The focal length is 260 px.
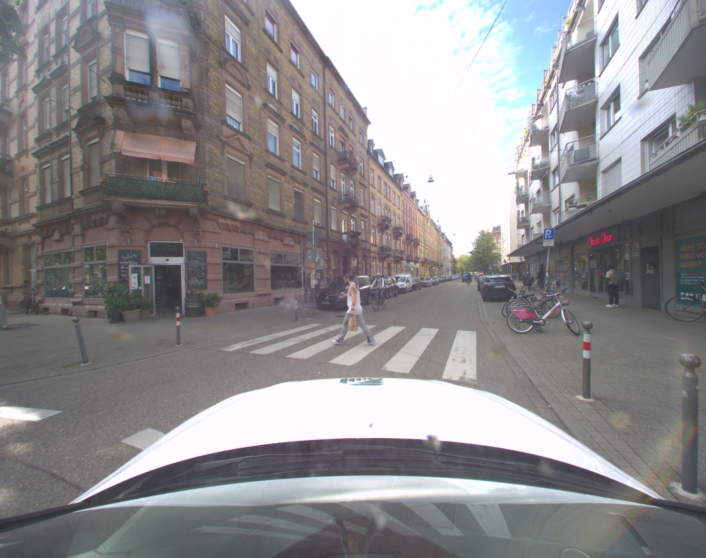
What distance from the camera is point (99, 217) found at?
10.8 metres

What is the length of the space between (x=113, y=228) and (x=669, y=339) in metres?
17.1

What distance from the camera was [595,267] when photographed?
1410 cm

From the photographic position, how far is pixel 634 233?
10254 millimetres

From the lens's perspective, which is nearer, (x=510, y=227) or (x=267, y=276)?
(x=267, y=276)

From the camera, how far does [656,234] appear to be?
9000 millimetres

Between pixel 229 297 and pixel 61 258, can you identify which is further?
pixel 61 258

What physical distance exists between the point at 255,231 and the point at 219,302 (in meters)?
4.33

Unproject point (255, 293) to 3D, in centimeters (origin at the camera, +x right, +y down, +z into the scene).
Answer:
(-537, 84, 1383)

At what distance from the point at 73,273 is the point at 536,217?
106ft

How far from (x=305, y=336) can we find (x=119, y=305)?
775 centimetres

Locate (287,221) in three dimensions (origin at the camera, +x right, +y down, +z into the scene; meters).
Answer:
(-4.43, -3.51, 16.65)

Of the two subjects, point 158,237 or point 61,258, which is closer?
point 158,237

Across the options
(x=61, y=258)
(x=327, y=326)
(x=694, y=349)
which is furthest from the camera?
(x=61, y=258)

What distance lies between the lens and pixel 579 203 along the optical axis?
41.6 feet

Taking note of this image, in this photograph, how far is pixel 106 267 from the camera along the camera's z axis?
12.4m

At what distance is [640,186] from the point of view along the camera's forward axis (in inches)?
265

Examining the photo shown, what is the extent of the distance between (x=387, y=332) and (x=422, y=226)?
57.3 m

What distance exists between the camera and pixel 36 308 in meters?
12.9

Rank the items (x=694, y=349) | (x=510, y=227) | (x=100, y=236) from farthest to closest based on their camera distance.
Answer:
(x=510, y=227), (x=100, y=236), (x=694, y=349)

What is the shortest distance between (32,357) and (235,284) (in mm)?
10000

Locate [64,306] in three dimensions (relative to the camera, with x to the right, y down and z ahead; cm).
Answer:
(-1378, 134, 1240)

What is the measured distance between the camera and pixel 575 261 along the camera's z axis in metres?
16.4
